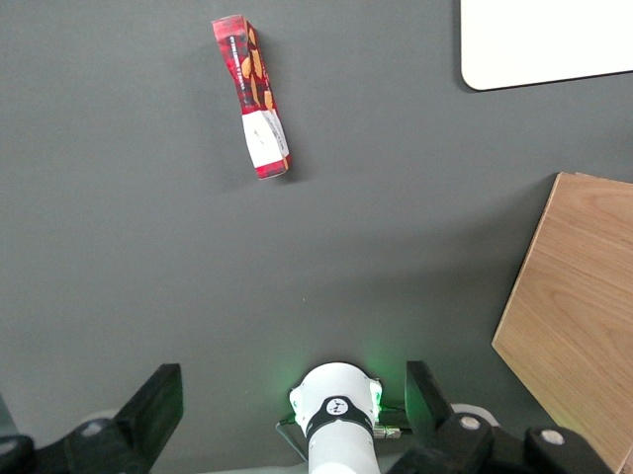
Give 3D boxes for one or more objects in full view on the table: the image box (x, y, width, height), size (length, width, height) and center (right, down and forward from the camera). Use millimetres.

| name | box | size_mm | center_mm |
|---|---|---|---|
| red snack packet | [212, 16, 79, 163] | [208, 51, 97] | [-86, -198, 563] |

